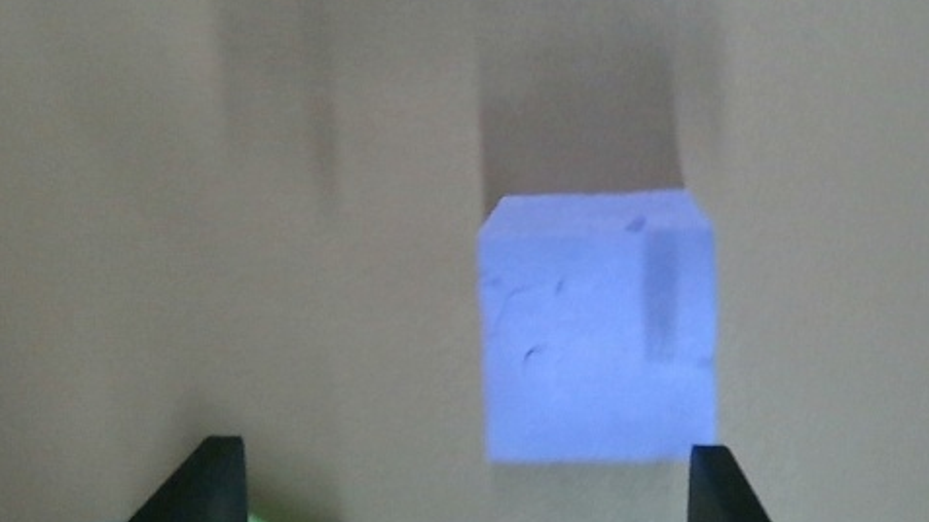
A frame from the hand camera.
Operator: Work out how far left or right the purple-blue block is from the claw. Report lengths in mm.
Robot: 31 to the right
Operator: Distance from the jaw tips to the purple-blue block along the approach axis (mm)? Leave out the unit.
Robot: 27
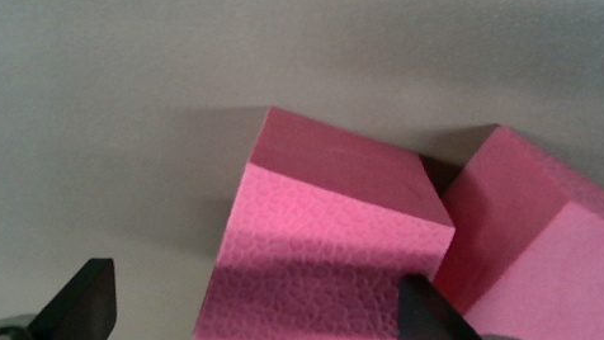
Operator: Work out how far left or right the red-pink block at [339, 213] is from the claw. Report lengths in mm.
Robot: 24 to the right
